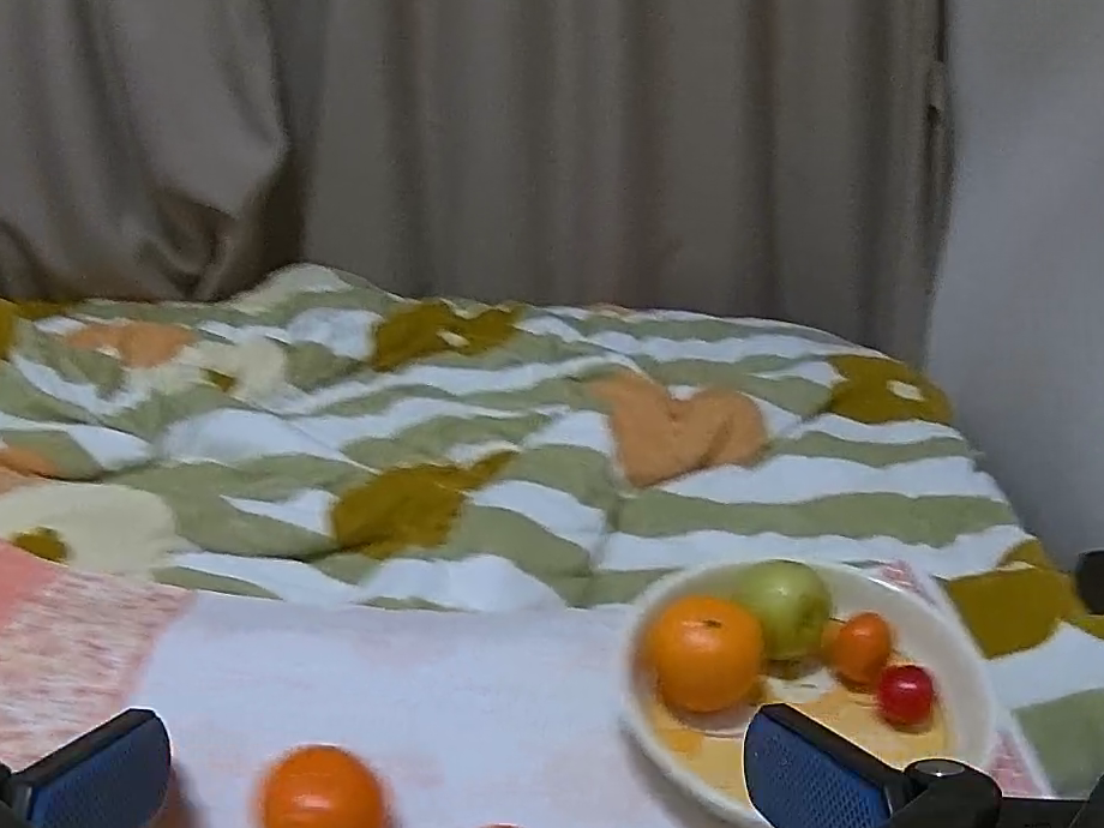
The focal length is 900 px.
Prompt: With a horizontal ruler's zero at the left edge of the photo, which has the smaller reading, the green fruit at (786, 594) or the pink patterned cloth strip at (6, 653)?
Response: the pink patterned cloth strip

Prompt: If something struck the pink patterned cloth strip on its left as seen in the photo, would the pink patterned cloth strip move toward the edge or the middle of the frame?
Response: the middle

